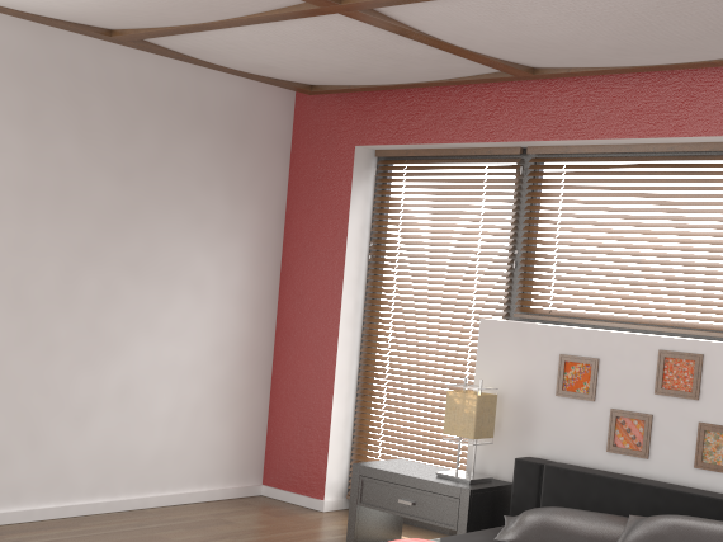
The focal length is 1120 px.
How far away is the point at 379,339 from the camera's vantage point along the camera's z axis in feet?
21.2

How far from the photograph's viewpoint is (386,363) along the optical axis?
21.1 ft

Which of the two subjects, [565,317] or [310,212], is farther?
[310,212]

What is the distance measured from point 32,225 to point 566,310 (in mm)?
2704

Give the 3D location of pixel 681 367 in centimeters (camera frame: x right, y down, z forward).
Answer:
(140, 43, 506)

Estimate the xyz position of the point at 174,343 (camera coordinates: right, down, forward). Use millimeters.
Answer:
(-1032, 398, 6135)

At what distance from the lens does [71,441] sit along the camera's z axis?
5.63 meters

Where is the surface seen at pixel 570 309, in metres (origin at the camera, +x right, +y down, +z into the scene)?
(1.04, 0.19, 5.72)

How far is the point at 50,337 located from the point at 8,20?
153 cm

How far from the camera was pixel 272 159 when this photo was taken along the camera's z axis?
6650mm

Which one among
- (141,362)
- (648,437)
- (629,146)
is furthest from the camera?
(141,362)

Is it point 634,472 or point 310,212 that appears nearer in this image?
point 634,472

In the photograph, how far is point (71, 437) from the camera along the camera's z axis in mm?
5626

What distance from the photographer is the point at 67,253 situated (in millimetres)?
5554

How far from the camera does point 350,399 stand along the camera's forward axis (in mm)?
6559

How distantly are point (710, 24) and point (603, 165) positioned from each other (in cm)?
154

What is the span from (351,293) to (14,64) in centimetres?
230

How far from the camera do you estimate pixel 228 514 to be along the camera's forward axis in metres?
6.08

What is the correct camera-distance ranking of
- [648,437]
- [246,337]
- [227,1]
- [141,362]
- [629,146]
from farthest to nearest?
1. [246,337]
2. [141,362]
3. [629,146]
4. [648,437]
5. [227,1]

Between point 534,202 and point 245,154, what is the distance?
169cm

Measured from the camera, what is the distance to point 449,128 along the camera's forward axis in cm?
605

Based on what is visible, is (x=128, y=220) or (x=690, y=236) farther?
(x=128, y=220)

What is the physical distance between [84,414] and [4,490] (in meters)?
0.58
